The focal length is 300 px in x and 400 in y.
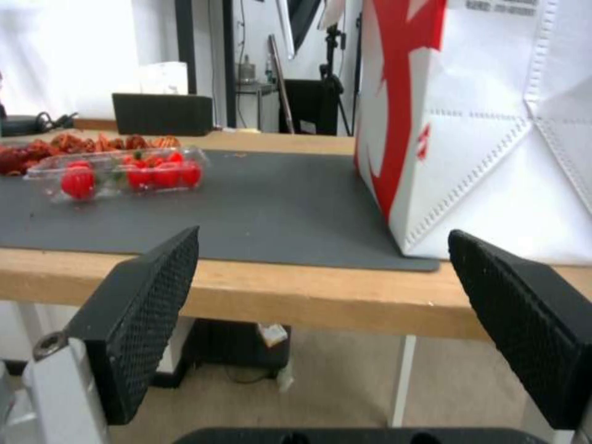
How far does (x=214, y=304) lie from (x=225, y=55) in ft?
4.418

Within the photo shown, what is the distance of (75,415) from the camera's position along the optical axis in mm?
57

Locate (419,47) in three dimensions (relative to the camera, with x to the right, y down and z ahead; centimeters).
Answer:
(9.6, -10.5, 23.6)

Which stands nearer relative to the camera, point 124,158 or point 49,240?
point 49,240

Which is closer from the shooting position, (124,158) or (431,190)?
(431,190)

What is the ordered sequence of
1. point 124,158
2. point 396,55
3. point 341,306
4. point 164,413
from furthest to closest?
point 164,413 > point 124,158 > point 396,55 > point 341,306

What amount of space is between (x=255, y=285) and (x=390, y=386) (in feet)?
3.698

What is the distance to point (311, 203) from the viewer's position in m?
0.372

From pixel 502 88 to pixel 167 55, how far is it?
101.8cm

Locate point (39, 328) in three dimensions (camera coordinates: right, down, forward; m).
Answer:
(-0.932, 0.285, 1.062)

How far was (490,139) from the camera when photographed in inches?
9.12

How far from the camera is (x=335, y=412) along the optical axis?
108.2 centimetres

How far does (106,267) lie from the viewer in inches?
9.60

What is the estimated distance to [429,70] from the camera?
22.4 centimetres

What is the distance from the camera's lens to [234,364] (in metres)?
1.198

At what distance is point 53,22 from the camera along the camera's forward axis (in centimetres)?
81.0

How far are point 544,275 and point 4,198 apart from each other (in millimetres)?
520

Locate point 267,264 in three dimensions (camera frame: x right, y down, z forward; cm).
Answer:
(-2.5, 2.6, 25.0)

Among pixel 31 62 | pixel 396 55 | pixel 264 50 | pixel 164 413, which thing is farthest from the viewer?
pixel 264 50

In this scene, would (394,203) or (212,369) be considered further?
(212,369)

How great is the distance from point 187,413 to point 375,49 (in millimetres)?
1099

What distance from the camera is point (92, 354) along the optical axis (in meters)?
0.068

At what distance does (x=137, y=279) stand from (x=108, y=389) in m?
0.023
